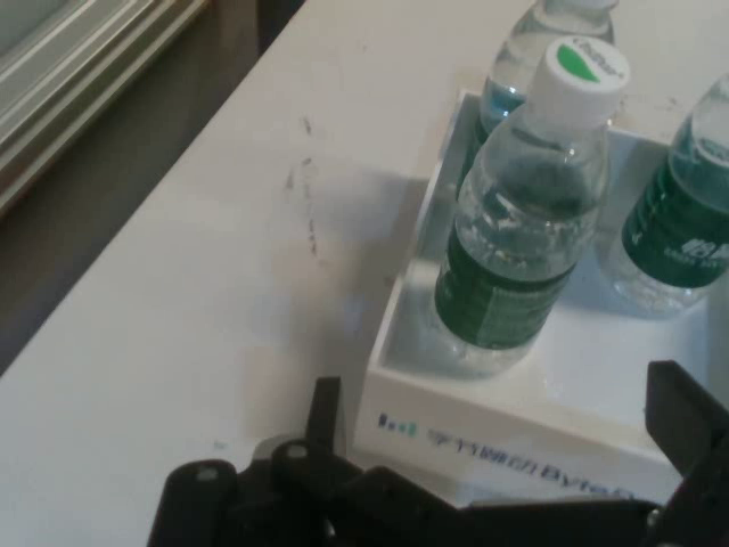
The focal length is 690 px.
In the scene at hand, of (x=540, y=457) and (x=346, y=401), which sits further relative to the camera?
(x=346, y=401)

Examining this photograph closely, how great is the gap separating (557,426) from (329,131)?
28.1cm

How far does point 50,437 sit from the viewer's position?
33.7cm

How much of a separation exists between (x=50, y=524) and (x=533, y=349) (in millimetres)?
259

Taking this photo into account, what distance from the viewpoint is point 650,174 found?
413 millimetres

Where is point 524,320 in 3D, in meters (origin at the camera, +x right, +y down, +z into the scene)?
(0.075, 0.023, 0.326)

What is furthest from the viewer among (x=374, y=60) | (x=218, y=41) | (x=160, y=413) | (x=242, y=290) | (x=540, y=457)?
(x=218, y=41)

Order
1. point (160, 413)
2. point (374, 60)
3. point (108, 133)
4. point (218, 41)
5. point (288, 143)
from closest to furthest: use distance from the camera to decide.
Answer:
point (160, 413), point (288, 143), point (374, 60), point (108, 133), point (218, 41)

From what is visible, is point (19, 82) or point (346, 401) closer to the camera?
point (346, 401)

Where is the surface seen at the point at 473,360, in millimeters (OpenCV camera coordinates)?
(57, 46, 362)

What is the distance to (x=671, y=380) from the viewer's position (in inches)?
6.26

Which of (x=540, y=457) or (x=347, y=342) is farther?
(x=347, y=342)

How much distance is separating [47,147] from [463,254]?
0.401 metres

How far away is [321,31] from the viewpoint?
55.7cm

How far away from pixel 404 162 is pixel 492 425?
0.763 feet

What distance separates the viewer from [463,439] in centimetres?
31.0

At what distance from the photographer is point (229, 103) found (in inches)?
19.49

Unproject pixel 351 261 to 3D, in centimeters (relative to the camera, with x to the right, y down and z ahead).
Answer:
(-0.9, -0.7, 42.1)

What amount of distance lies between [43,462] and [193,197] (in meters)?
0.181

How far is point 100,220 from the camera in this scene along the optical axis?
76.3 centimetres

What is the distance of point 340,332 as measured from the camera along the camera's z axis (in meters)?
0.389

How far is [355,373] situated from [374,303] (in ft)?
0.157

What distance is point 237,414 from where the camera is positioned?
0.354 m
